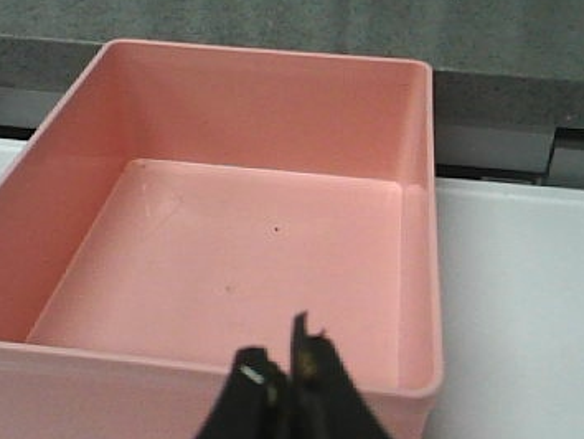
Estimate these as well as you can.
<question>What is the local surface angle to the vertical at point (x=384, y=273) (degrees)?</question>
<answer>Approx. 89 deg.</answer>
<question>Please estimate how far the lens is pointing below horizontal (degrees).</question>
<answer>Approx. 36 deg.</answer>
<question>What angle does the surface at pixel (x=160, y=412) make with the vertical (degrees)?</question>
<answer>Approx. 3 deg.</answer>
